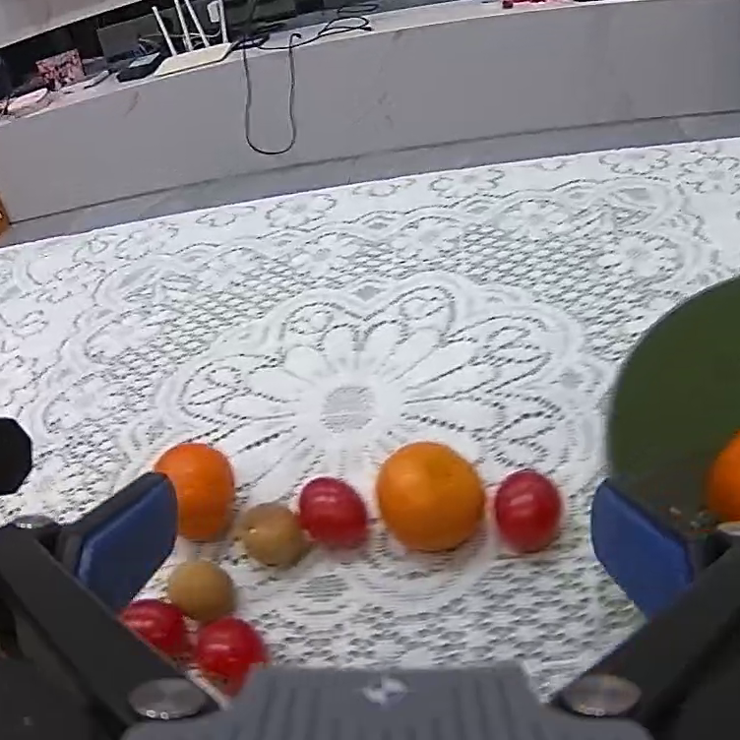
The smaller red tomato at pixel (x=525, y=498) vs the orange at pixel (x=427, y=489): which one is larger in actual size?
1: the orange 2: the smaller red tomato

1

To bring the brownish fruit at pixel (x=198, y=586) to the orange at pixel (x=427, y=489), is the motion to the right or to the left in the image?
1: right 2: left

1

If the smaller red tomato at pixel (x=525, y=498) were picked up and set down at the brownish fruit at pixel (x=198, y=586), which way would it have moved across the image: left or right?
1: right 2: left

2

